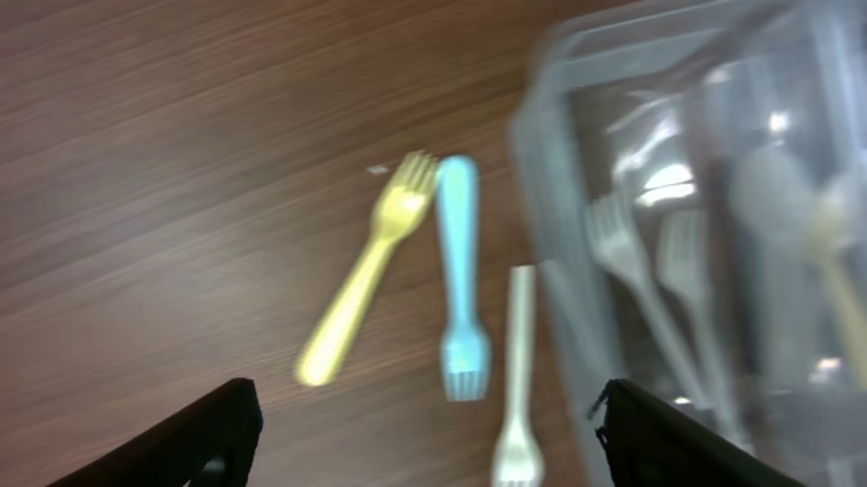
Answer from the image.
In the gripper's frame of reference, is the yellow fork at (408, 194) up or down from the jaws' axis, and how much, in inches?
down by 0.8

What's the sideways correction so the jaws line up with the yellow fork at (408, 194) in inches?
left by 0.6

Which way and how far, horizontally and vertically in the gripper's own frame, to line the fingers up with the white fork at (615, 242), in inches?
right by 4.7; down by 2.1

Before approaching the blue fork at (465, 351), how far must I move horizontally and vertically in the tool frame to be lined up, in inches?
right by 0.8; down by 4.5

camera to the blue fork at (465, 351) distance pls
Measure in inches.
11.2

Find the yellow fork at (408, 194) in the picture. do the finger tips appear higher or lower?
lower

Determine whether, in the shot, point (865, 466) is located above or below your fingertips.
below

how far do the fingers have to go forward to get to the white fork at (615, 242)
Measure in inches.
7.5

